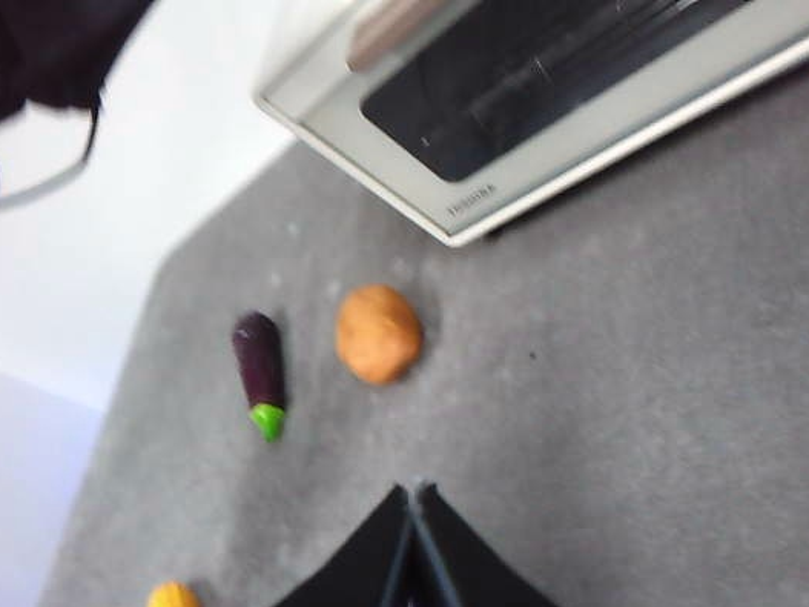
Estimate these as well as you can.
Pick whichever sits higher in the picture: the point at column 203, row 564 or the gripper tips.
the gripper tips
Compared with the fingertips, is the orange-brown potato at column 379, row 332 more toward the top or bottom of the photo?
top
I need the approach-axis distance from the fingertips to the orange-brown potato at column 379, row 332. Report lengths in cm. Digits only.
35.1
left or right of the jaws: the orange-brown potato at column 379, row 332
left
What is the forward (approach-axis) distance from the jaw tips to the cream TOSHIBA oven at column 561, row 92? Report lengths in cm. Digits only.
30.1
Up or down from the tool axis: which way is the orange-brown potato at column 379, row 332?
down
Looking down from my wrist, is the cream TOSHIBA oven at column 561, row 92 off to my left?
no
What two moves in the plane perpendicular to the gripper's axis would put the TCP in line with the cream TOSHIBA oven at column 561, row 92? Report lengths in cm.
8.0 right; 7.5 up
